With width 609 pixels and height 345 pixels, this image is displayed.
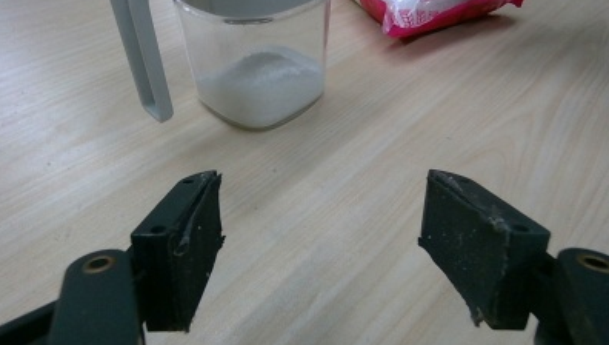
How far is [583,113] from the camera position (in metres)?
0.216

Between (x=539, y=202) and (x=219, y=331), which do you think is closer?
(x=219, y=331)

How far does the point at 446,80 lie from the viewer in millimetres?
240

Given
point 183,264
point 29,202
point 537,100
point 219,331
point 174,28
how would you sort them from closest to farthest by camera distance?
point 183,264, point 219,331, point 29,202, point 537,100, point 174,28

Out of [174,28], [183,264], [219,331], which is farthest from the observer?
[174,28]

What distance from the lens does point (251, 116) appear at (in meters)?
0.190

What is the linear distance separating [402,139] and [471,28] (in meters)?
0.179

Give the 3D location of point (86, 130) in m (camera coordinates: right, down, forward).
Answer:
(-0.133, -0.026, 0.199)

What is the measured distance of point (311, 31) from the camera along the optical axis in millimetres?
174

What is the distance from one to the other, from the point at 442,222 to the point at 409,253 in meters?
0.062

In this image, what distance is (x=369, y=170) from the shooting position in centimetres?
17.9

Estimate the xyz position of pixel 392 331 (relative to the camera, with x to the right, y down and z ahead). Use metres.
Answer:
(0.032, 0.058, 0.123)

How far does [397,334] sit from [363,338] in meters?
0.012

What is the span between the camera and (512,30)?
0.986 feet

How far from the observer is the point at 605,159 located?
18.7 centimetres

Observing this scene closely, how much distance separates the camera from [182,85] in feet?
0.764

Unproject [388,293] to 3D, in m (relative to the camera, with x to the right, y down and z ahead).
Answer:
(0.033, 0.048, 0.133)

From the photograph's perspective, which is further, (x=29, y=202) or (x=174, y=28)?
(x=174, y=28)

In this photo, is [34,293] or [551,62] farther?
[551,62]

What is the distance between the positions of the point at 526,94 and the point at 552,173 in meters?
0.076

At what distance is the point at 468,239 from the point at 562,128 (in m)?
0.179

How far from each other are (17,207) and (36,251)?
0.033 m

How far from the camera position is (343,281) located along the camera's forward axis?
136mm
